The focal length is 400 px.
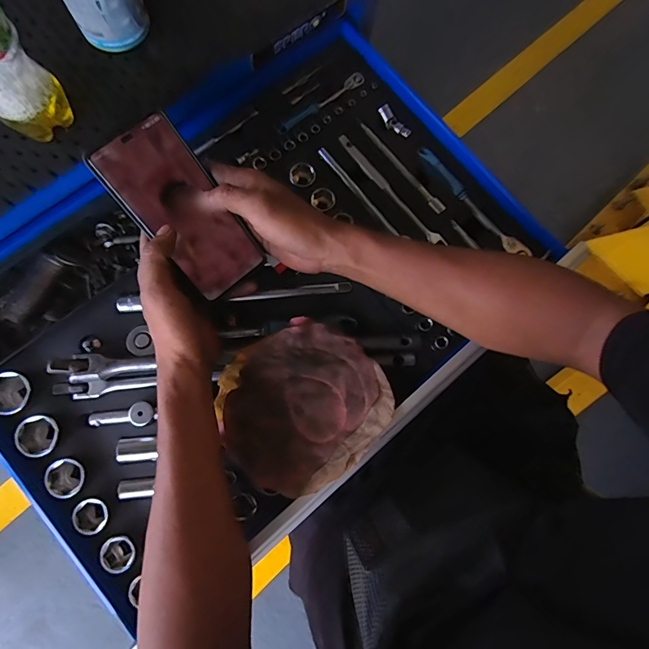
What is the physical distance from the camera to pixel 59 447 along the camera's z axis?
15.59 inches

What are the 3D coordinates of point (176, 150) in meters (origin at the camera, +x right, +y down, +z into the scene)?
(-0.132, -0.156, 0.357)

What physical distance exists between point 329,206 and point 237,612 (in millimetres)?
401

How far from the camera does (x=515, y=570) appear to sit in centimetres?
32.4

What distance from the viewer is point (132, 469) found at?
403 mm

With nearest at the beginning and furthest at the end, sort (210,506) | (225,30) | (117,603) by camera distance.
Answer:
(210,506) → (117,603) → (225,30)

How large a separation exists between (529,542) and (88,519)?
16.20 inches

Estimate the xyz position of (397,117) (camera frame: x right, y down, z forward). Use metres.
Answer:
(0.090, -0.257, 0.494)

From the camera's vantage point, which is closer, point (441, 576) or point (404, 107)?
point (441, 576)

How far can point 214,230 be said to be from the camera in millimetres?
386

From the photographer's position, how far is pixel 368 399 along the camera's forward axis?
0.397 metres

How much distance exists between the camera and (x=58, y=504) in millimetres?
377

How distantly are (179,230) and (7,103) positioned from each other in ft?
0.530

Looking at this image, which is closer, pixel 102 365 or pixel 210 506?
pixel 210 506

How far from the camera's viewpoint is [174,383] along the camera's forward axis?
1.135 feet

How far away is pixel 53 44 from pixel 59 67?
0.068 ft

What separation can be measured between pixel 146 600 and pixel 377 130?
1.717ft

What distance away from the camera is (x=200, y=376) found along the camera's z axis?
0.363m

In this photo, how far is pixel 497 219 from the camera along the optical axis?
1.589 ft

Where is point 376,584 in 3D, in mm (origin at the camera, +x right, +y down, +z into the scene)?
(50, 249, 381)

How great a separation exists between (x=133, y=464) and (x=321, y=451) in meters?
0.193

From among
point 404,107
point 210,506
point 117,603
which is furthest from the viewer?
point 404,107

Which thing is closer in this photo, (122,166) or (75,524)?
(122,166)
